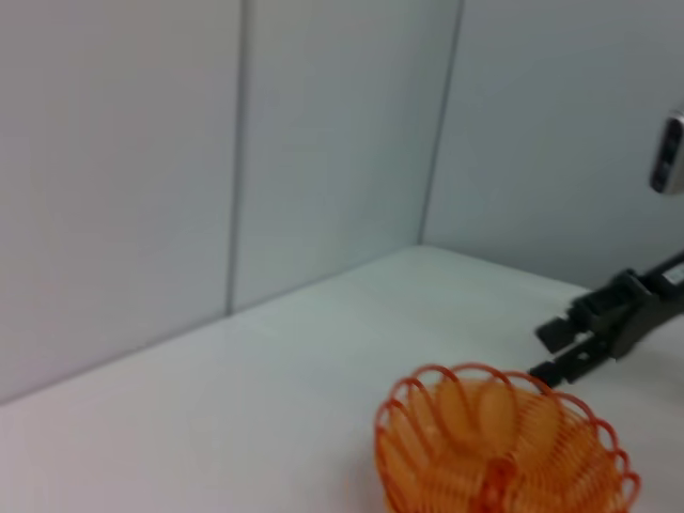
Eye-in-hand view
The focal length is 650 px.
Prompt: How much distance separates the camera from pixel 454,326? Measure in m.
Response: 0.628

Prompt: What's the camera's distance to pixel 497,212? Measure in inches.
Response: 33.2

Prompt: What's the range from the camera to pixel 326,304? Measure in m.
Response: 0.639

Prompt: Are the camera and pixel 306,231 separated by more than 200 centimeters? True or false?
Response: false

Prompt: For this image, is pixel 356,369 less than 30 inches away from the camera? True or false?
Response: true

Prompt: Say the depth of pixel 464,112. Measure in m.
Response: 0.836

